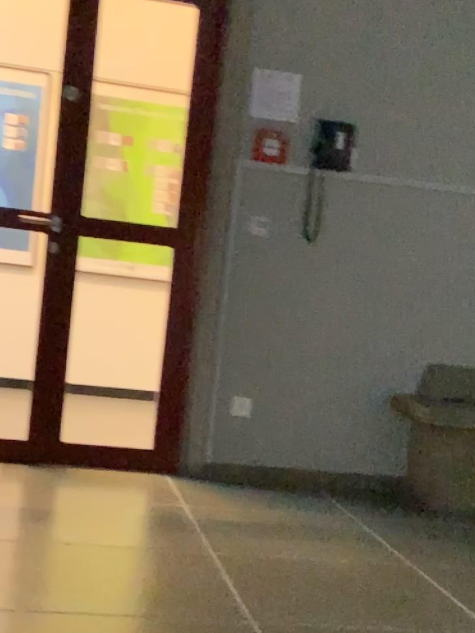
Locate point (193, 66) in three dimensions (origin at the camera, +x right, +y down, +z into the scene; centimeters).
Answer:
(-19, -110, 475)

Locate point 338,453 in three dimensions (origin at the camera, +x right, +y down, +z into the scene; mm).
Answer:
(467, 630, 4875)

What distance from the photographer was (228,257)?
4757 millimetres

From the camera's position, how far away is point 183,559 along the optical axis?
331 centimetres

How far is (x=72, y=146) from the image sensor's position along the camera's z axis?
4.65 meters

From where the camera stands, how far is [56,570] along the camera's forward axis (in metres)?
3.03

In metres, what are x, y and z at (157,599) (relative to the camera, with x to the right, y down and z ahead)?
(-0.22, 0.77, 2.86)

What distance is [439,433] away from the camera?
15.0 feet

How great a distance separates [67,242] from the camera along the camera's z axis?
4.68 meters

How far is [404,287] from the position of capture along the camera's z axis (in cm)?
490

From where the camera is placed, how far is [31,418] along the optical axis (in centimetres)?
469

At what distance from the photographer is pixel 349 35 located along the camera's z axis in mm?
4803

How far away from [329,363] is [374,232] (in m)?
0.63
